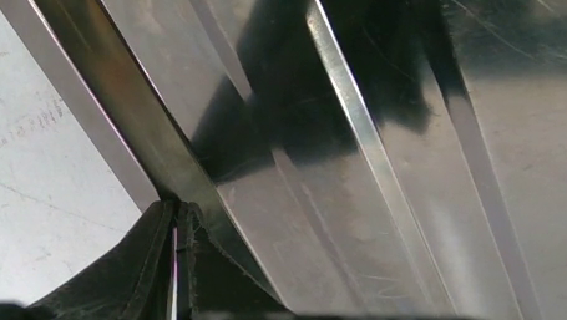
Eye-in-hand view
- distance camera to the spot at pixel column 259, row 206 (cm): 15
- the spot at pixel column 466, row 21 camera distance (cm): 11
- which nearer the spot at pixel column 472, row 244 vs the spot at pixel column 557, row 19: spot at pixel column 557, row 19
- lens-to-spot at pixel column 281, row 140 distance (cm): 14
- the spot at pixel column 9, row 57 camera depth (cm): 14
